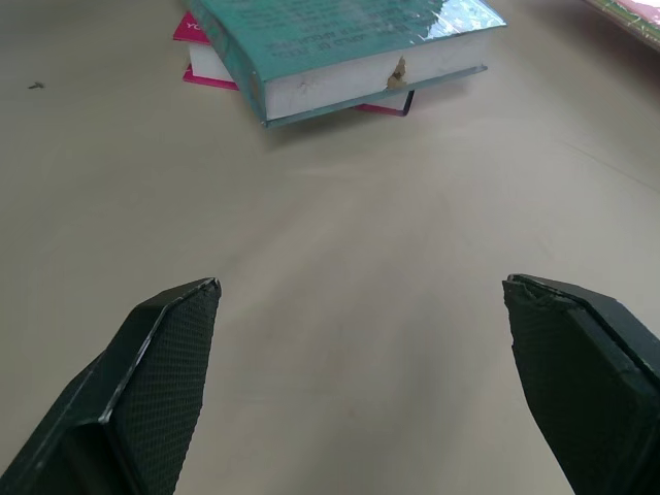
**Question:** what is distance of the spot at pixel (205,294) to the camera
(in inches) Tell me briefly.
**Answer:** Around 3.7 inches.

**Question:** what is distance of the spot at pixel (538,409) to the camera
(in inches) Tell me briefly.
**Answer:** Around 3.3 inches.

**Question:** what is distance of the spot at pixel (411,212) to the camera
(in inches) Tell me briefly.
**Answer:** Around 7.8 inches.

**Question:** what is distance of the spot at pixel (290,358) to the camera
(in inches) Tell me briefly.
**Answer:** Around 5.8 inches.

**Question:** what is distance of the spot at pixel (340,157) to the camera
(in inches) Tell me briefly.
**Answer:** Around 8.4 inches.

